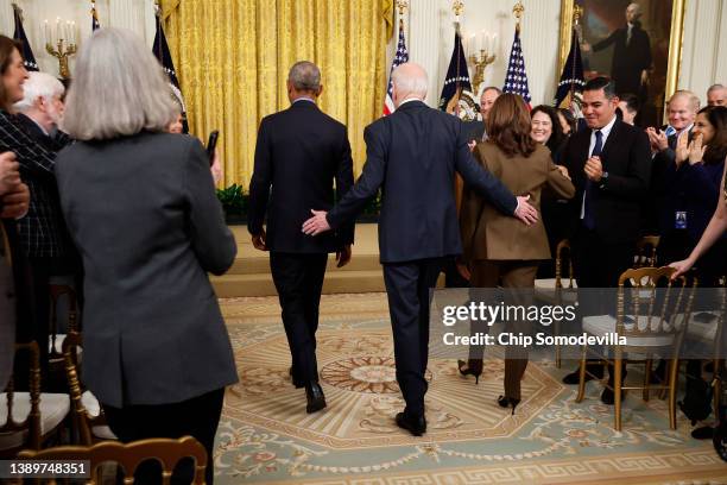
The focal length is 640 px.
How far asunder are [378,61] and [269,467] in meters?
7.78

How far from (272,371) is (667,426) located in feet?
8.62

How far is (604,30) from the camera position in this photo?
10000 mm

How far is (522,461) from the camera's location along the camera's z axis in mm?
3365

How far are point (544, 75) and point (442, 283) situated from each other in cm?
472

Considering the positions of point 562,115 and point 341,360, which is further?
point 562,115

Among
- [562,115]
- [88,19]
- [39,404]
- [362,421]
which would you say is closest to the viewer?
[39,404]

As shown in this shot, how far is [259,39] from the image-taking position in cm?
954

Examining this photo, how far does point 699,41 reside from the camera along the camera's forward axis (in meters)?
10.3

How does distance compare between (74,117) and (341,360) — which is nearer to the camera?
(74,117)

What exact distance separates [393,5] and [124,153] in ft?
28.6

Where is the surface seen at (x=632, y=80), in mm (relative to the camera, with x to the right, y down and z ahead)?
(4278, -2578, 10148)

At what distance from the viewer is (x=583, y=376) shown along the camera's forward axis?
4.14m

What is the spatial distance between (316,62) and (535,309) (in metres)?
6.37

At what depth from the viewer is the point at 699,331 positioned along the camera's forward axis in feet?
13.4

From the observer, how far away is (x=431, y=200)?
3525mm

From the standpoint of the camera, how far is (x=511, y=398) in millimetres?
4012

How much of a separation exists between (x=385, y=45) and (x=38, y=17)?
4903 mm

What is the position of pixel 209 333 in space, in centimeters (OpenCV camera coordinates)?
(-46, 27, 189)

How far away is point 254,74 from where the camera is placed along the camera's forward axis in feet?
31.5

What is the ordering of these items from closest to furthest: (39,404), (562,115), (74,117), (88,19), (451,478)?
(74,117) < (39,404) < (451,478) < (562,115) < (88,19)

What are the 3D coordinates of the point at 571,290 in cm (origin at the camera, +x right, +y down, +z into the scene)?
(153, 35, 470)

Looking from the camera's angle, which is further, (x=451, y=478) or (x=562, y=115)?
(x=562, y=115)
